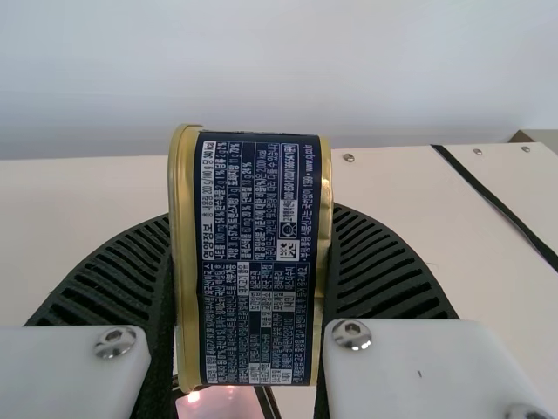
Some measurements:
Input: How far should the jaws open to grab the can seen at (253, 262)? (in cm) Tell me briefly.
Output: For the can seen at (253, 262), the width is 4.6 centimeters.
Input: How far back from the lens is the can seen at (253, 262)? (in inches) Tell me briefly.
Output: The camera is separated from the can seen at (253, 262) by 4.0 inches.
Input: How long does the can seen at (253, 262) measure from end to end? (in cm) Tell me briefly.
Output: Lengthwise, the can seen at (253, 262) comes in at around 8.1 centimeters.
